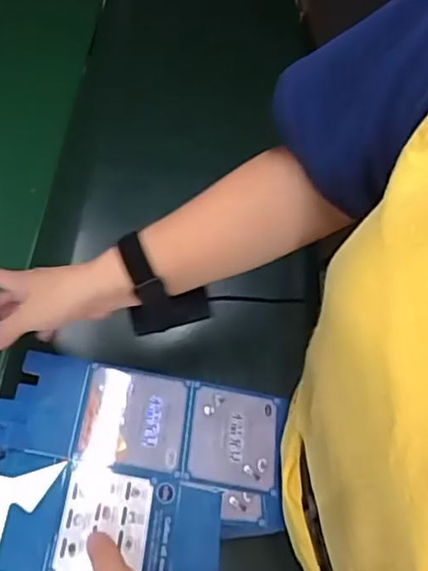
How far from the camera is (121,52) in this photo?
1035mm

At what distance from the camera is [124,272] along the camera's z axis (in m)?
0.446

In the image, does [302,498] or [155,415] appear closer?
[302,498]

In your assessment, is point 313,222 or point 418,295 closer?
point 418,295

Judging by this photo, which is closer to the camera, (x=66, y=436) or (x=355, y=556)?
(x=355, y=556)

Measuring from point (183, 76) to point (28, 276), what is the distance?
0.840m

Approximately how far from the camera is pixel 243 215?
0.420 m

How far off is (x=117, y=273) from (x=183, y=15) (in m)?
0.760

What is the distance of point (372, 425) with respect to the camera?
0.895 feet

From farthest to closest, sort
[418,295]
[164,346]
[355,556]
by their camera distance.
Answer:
[164,346], [355,556], [418,295]

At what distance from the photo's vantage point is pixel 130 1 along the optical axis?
36.04 inches

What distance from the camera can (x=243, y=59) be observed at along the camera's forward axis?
46.91 inches

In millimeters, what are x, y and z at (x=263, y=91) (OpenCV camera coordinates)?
(114, -457, 1288)

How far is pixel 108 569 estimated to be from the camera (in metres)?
0.384

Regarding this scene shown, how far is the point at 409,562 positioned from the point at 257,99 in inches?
46.35

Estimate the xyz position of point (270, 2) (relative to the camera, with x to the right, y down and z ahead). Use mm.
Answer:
(112, -564, 1072)

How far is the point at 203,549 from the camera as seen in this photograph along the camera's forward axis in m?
0.479

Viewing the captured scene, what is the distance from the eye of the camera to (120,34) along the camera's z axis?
3.241 feet

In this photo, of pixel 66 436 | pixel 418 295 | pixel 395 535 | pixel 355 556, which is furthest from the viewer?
pixel 66 436

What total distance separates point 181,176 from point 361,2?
1.405m

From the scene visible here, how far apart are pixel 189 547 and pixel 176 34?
90.4cm

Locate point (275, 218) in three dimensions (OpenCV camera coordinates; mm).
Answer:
(44, -53, 430)

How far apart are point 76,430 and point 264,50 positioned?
963mm
